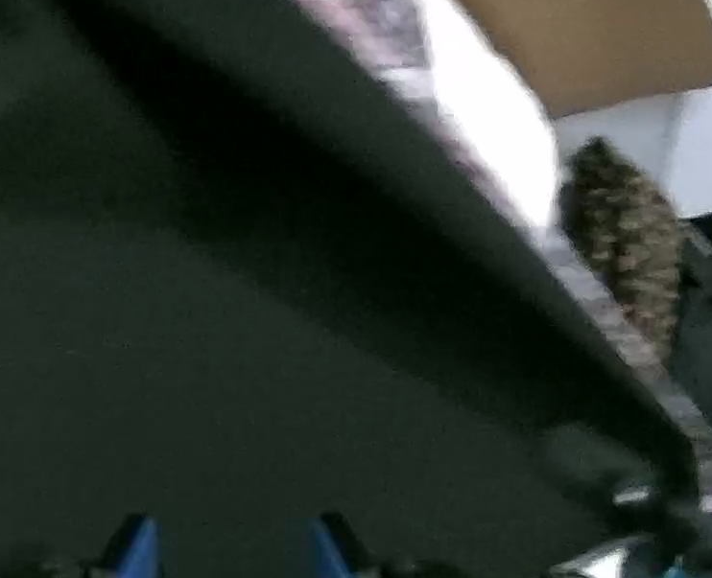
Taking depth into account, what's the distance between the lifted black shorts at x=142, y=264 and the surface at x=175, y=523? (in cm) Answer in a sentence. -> distance from the lifted black shorts at x=142, y=264 to the surface at x=175, y=523 is roughly 9.4 centimeters
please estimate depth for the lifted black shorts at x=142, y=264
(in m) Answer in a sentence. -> Looking through the camera, the lifted black shorts at x=142, y=264 is about 0.247 meters away.
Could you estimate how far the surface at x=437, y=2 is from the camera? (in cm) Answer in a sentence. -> The estimated depth of the surface at x=437, y=2 from the camera is 52.7 centimeters.
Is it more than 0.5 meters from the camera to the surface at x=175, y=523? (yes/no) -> no
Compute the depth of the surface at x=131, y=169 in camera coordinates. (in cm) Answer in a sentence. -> From the lens, the surface at x=131, y=169 is about 24.7 centimeters away.
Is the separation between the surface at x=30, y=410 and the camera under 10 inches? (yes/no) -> yes
